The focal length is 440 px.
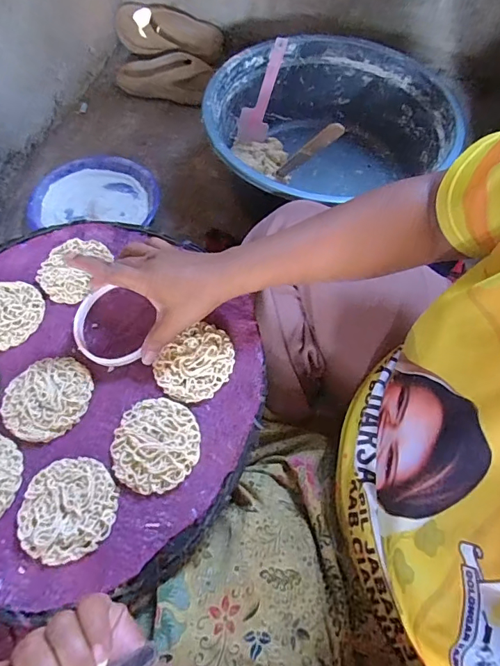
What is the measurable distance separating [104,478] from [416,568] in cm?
25.4

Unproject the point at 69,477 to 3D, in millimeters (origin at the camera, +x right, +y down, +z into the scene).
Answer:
(-151, 115, 405)

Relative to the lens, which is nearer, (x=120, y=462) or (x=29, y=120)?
(x=120, y=462)

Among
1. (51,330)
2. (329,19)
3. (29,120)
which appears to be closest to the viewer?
(51,330)

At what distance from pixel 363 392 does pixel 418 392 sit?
0.146 metres

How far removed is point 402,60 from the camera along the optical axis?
715mm

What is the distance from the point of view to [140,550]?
15.15 inches

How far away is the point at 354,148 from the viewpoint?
33.33 inches

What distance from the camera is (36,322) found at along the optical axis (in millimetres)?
463

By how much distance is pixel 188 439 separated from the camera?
412 mm

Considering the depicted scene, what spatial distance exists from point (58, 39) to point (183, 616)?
0.918 m

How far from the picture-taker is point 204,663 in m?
0.353

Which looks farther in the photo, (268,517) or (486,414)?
(268,517)

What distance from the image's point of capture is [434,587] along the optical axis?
266mm

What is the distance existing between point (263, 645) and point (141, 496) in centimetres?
14.1

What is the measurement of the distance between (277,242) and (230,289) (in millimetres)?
63

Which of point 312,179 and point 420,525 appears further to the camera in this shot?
point 312,179

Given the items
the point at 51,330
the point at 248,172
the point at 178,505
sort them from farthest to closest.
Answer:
the point at 248,172 → the point at 51,330 → the point at 178,505

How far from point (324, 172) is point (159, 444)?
62.7cm

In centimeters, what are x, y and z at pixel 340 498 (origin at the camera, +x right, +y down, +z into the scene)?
(8.4, 14.4, 43.2)

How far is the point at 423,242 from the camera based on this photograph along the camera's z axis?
396 mm

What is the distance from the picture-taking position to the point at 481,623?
0.243 metres

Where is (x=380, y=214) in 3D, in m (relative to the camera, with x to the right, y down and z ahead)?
(0.122, -0.113, 0.393)
